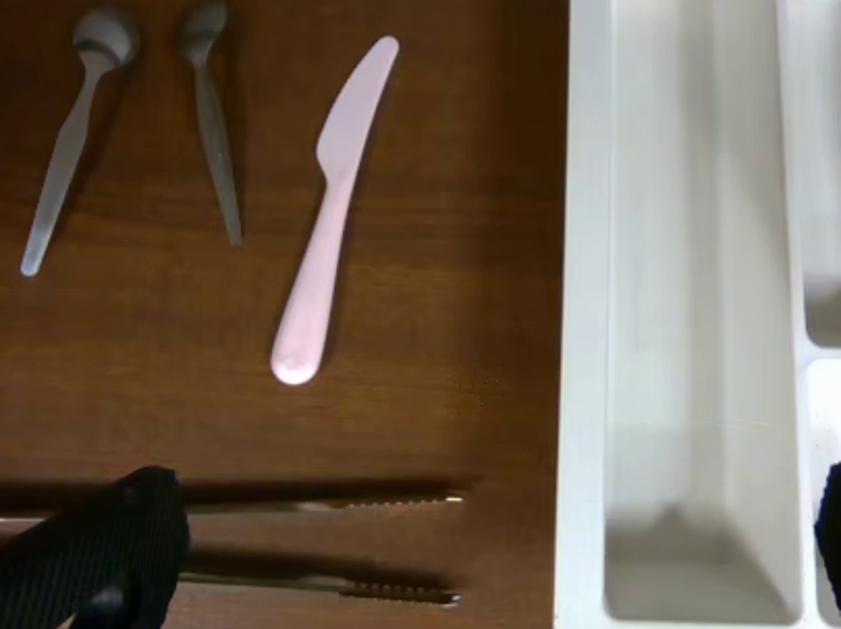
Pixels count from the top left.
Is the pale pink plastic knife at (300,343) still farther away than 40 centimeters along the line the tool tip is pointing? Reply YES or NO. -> NO
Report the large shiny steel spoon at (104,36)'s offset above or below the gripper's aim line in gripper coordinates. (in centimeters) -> 3 centimeters up
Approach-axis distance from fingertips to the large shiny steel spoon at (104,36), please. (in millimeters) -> approx. 270 millimeters
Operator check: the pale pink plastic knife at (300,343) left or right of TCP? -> left
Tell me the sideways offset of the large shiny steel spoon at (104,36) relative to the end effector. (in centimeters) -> 19 centimeters to the left
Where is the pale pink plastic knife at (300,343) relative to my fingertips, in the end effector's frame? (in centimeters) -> 9 centimeters to the left / 9 centimeters down / 18 centimeters forward
